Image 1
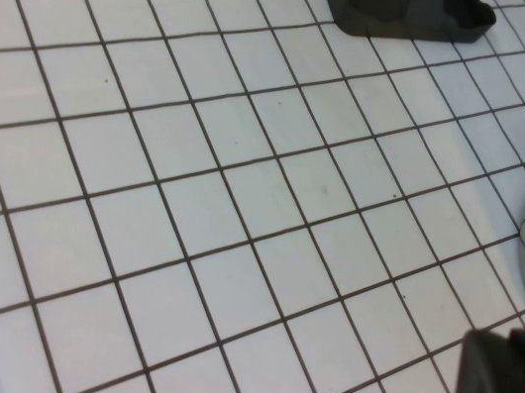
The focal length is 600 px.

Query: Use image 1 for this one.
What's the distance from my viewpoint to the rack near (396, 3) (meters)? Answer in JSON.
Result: {"answer_m": 0.475}
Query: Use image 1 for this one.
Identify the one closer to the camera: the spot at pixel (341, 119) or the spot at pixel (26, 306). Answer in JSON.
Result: {"answer": "spot at pixel (26, 306)"}
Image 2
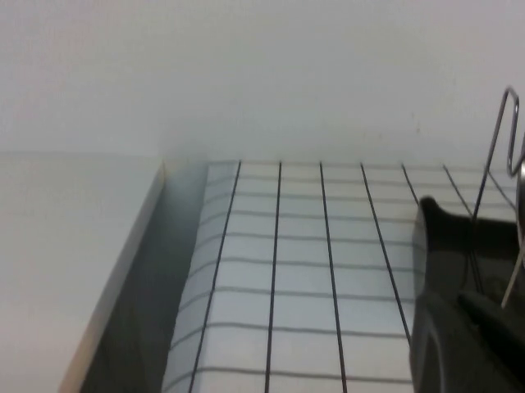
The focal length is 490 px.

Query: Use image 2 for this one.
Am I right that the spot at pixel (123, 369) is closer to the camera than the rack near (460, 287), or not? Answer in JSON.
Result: {"answer": false}
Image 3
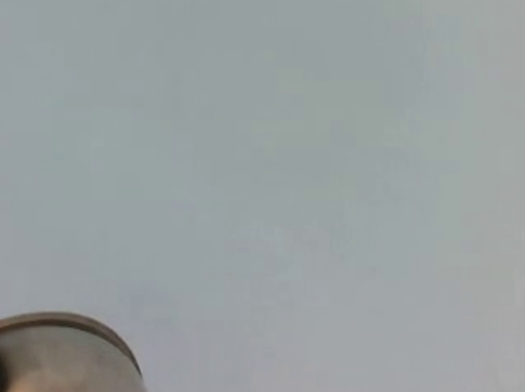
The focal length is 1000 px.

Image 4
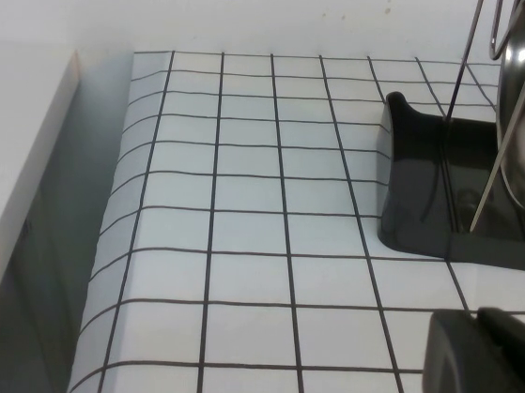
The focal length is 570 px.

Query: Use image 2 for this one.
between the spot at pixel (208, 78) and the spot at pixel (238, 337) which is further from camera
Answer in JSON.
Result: {"answer": "spot at pixel (208, 78)"}
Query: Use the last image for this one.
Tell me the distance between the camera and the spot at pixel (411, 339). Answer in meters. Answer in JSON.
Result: {"answer_m": 0.319}
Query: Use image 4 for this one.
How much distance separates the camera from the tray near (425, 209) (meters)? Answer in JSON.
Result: {"answer_m": 0.424}
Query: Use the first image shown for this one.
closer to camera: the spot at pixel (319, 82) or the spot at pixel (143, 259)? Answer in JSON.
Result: {"answer": "spot at pixel (143, 259)"}
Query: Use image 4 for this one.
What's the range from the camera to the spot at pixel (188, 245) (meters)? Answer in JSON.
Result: {"answer_m": 0.366}
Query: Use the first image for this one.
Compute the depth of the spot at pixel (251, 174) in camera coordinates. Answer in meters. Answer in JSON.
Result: {"answer_m": 0.369}
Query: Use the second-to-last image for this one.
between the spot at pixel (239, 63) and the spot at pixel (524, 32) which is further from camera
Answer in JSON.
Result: {"answer": "spot at pixel (239, 63)"}
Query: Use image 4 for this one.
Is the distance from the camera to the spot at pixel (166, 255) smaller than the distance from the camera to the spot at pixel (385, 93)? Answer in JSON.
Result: {"answer": true}
